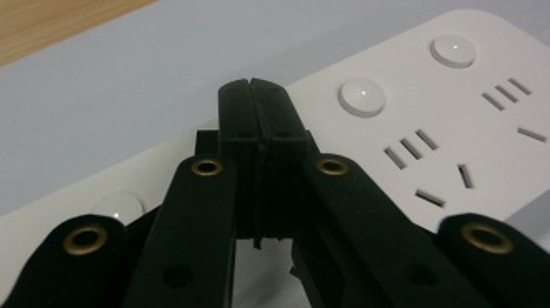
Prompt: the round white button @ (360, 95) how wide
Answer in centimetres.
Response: Roughly 1.5 centimetres.

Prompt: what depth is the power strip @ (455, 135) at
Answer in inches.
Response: Depth: 4.4 inches.

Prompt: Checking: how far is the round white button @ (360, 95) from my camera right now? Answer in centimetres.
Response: Somewhere near 11.8 centimetres.

